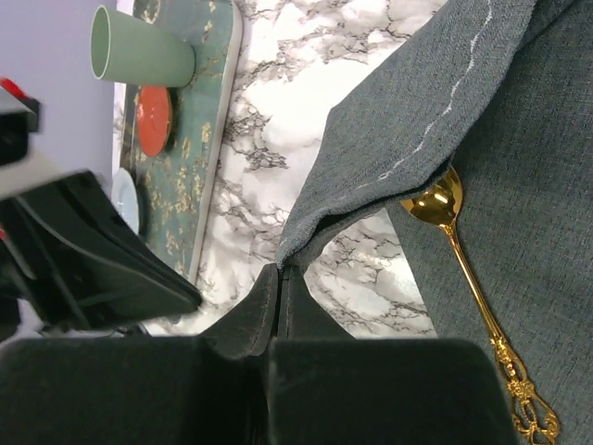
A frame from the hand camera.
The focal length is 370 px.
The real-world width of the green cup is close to 7 cm.
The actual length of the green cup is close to 12 cm.
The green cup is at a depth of 40 cm.
